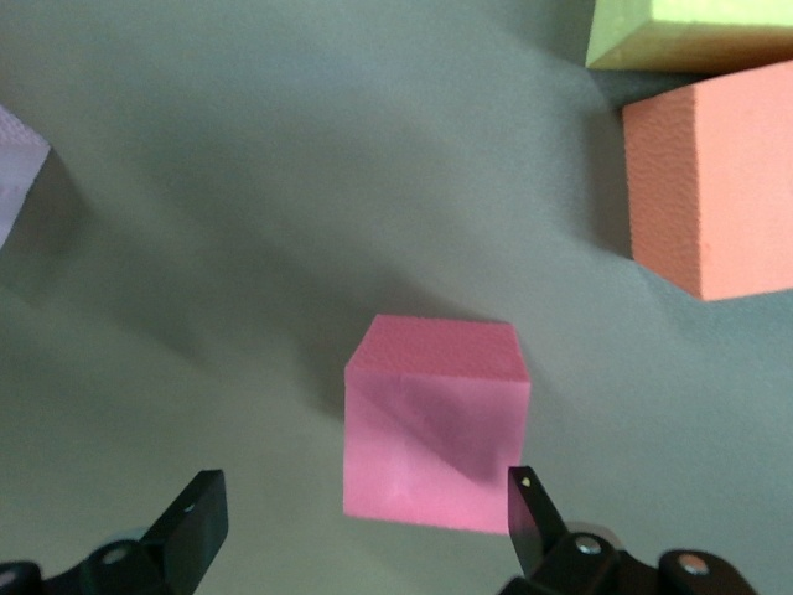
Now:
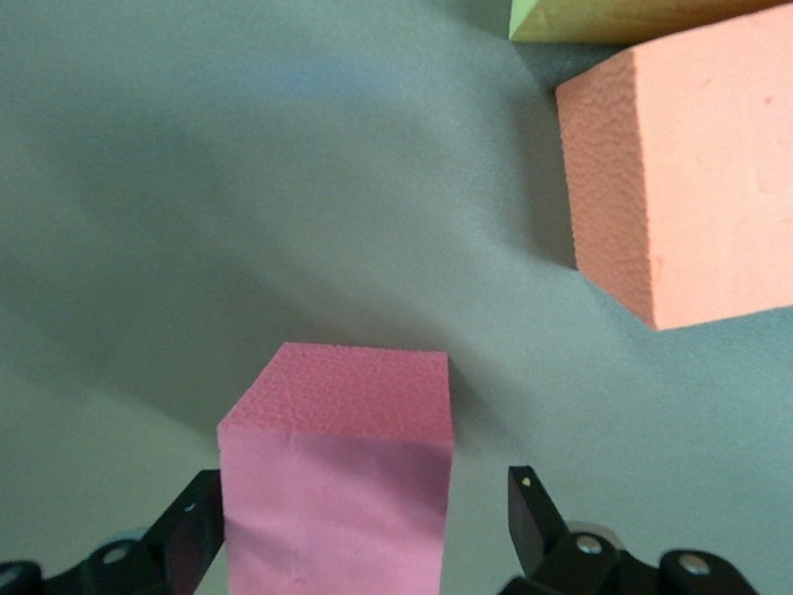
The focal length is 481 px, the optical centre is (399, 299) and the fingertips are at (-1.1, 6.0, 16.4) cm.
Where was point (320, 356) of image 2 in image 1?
[409, 325]
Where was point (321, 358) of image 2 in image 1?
[411, 326]
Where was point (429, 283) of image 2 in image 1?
[504, 267]
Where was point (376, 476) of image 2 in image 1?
[466, 411]
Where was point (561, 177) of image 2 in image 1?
[623, 181]
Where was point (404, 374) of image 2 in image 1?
[481, 338]
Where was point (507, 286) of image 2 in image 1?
[571, 272]
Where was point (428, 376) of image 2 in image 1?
[501, 340]
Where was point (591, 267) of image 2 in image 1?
[646, 255]
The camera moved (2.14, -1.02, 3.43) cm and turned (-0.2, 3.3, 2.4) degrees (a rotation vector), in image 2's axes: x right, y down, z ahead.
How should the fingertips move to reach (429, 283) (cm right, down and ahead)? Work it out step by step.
In image 1: (504, 267)
Lens distortion: small
With the camera's turn undone = (504, 267) rotated by (0.2, -3.3, -2.4) degrees = (474, 262)
Shift in x = 474 - 429 = 45 px
Pixels from centre = 474 - 399 = 75 px
Depth = (focal length * move right - pixels from centre * move ahead) / shift = (481 * 2.14 - 75 * 3.43) / 45 = (1029.34 - 257.25) / 45 = 772.09 / 45 = 17.2 cm
Right of the camera = (x - centre x) * depth / focal length = (429 - 399) * 17.2 / 481 = 1.1 cm
Down from the camera = (y - centre y) * depth / focal length = (283 - 299) * 17.2 / 481 = -0.6 cm
Offset = (right, down, depth) - fingertips = (1.1, -0.6, 17.2) - (-1.1, 6.0, 16.4) = (2.2, -6.6, 0.8) cm
Between the fingers? no
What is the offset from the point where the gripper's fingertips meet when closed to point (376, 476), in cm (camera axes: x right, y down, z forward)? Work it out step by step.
In image 1: (466, 411)
Lens distortion: small
With the camera's turn undone = (466, 411) rotated by (0.2, -3.3, -2.4) degrees = (442, 406)
Shift in y = 406 - 476 = -70 px
Pixels from centre = 406 - 299 = 107 px
Depth = (focal length * move down - pixels from centre * move ahead) / shift = (481 * (-1.02) - 107 * 3.43) / (-70) = (-490.62 - 367.01) / (-70) = -857.63 / (-70) = 12.3 cm
Right of the camera = (x - centre x) * depth / focal length = (376 - 399) * 12.3 / 481 = -0.6 cm
Down from the camera = (y - centre y) * depth / focal length = (476 - 299) * 12.3 / 481 = 4.5 cm
Offset = (right, down, depth) - fingertips = (-0.6, 4.5, 12.3) - (-1.1, 6.0, 16.4) = (0.5, -1.5, -4.1) cm
Between the fingers? no
